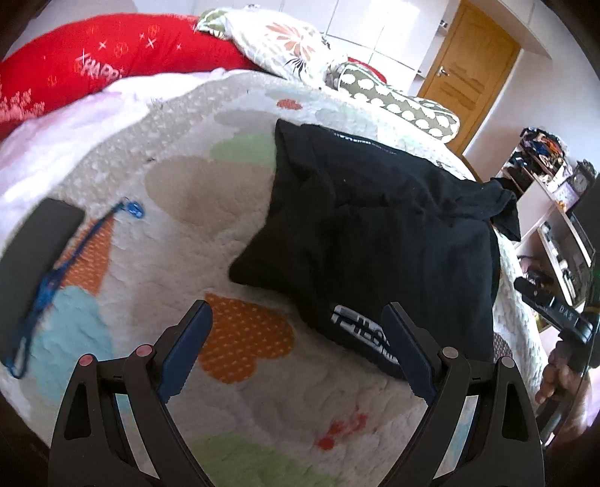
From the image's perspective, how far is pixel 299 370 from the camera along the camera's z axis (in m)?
0.123

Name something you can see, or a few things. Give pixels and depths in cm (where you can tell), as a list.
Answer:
- quilted bed cover (210,209): 18.1 cm
- white logo (359,330): 12.7 cm
- dark phone (33,258)

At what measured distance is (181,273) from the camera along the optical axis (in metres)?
0.141

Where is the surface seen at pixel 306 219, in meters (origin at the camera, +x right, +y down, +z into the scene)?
(0.007, -0.019, 0.167)

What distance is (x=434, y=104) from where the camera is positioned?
0.531 meters

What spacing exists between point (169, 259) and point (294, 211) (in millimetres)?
98

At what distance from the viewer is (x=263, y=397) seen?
0.107 meters

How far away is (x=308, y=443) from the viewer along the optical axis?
0.094 m

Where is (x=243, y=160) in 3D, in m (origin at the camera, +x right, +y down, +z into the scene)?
(-0.057, -0.091, 0.233)

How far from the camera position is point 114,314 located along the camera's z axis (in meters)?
0.107

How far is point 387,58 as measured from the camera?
1.401 metres

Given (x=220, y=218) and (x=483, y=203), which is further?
(x=483, y=203)

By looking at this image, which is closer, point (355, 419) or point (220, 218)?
point (355, 419)

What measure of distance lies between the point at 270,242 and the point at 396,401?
0.141 metres

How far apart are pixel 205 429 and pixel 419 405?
0.143 m

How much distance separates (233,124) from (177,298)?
0.254m

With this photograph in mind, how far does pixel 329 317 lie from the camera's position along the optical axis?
0.129 meters
